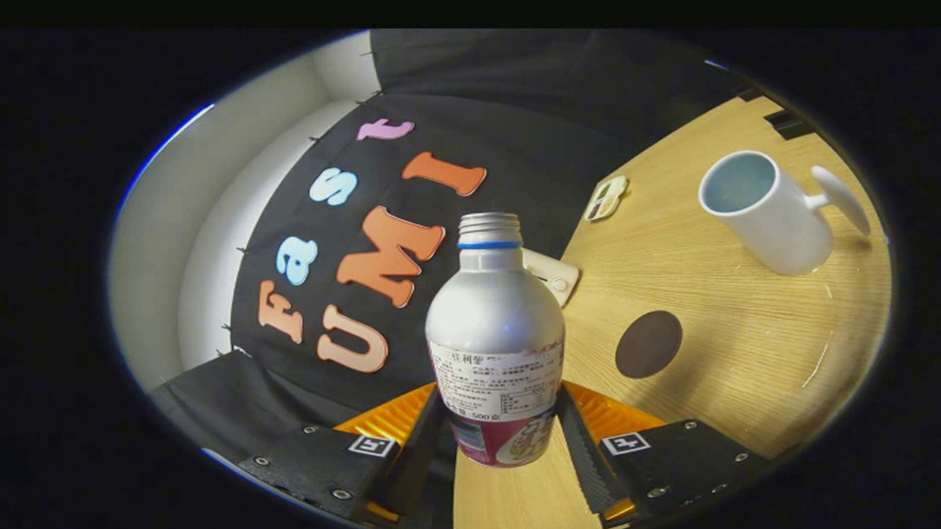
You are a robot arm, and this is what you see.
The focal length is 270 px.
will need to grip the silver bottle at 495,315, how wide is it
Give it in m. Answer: Approximately 0.06 m.
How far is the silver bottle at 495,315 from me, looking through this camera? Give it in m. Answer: 0.10 m from the camera.
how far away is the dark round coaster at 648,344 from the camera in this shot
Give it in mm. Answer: Close to 207 mm.
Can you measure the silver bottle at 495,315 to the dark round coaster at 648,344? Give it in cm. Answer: Roughly 18 cm in a straight line.
